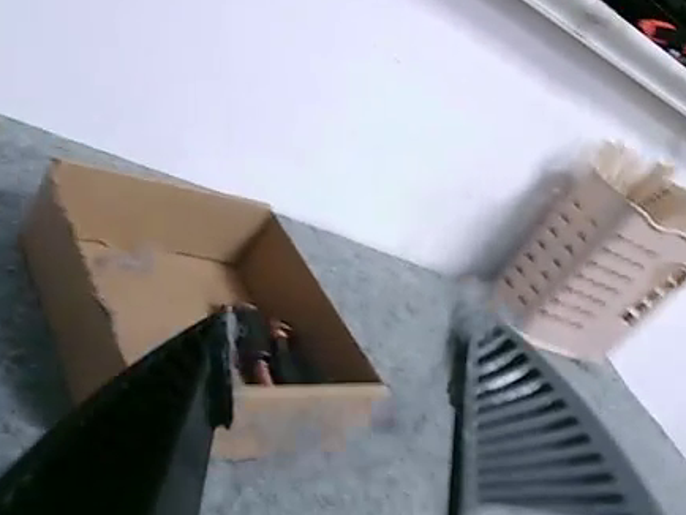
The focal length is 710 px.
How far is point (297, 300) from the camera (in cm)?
44.2
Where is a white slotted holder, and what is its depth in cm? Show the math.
Location: (609, 247)
Opposite edges: (546, 202), (655, 308)
Size in the image = sqrt((655 - 546)^2 + (308 - 202)^2) = 152 px
Physical size ≈ 14.8 cm
Depth = focal length * physical size / size in the image = 710 * 14.8 / 152 = 69.1 cm
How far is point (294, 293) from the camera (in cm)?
44.5
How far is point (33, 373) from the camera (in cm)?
32.0
